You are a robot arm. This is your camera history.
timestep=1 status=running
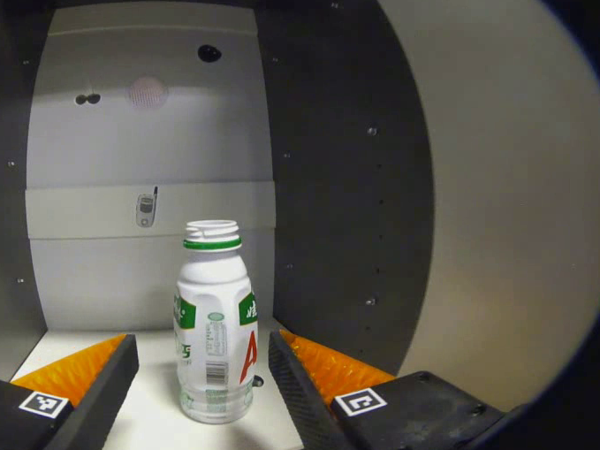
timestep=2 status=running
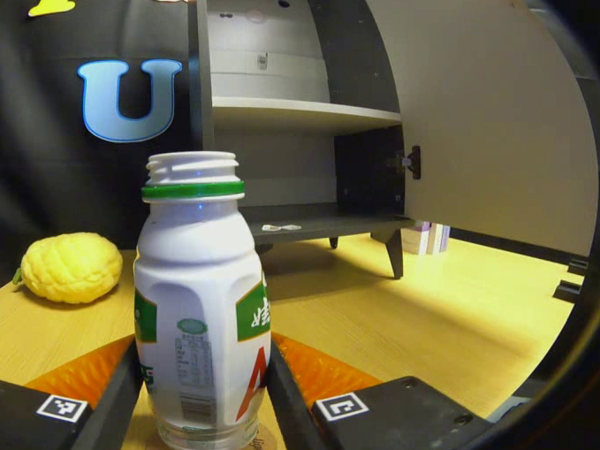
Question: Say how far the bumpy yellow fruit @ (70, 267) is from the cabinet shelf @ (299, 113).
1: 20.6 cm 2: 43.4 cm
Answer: 2

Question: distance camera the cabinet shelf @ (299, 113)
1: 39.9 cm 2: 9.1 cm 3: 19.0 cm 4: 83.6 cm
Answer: 1

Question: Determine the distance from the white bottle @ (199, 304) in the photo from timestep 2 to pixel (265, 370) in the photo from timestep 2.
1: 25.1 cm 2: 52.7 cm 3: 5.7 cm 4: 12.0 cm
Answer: 3

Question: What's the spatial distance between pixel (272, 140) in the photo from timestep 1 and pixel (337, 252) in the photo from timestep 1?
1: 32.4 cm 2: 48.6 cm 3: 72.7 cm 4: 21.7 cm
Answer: 4

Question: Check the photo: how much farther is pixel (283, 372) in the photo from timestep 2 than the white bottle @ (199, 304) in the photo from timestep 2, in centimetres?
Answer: 2.1 cm

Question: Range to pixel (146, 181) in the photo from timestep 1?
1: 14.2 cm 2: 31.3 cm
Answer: 2

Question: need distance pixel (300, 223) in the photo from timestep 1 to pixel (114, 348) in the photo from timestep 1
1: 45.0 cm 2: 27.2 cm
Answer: 2

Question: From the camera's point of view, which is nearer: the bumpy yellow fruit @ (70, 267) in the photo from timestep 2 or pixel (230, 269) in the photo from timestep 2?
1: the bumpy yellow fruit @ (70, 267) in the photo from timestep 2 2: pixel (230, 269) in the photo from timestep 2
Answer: 2

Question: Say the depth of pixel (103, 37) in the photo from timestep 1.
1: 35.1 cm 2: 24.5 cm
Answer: 2

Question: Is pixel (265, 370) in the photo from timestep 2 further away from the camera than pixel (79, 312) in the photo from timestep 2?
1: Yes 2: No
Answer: 2

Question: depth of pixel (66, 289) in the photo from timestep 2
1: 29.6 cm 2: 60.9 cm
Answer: 1

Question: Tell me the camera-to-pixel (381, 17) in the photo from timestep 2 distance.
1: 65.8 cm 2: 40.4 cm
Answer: 2

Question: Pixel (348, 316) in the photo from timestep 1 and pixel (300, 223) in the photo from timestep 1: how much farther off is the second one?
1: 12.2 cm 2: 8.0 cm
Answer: 2

